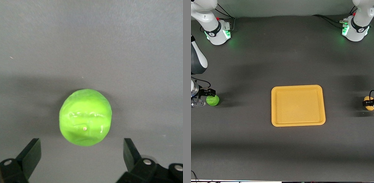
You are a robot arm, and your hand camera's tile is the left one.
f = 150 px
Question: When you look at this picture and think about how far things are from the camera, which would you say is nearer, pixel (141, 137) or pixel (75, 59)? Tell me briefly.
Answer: Pixel (75, 59) is closest.

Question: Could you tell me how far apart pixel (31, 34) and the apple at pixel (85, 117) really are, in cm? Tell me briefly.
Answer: Looks like 14.9 cm.

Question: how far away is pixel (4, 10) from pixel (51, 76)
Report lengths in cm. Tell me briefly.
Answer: Around 11.4 cm.

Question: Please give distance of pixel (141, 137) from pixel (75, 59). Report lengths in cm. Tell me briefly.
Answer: Approximately 17.9 cm.

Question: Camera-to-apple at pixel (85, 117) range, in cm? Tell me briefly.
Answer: I'd say 18.2 cm.

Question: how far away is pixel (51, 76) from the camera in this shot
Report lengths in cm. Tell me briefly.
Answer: The depth is 23.4 cm.

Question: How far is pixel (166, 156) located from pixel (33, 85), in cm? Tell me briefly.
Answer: 27.3 cm or so.

